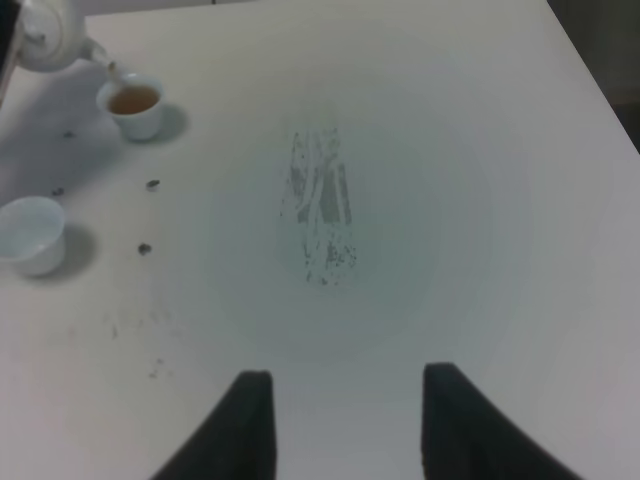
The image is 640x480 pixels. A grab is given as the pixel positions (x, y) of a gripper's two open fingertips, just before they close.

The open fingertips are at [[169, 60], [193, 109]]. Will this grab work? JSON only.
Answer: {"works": false, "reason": "misses"}

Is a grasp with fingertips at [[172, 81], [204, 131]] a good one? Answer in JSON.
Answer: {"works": false, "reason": "misses"}

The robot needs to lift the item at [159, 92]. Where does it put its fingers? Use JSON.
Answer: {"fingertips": [[95, 132], [182, 109]]}

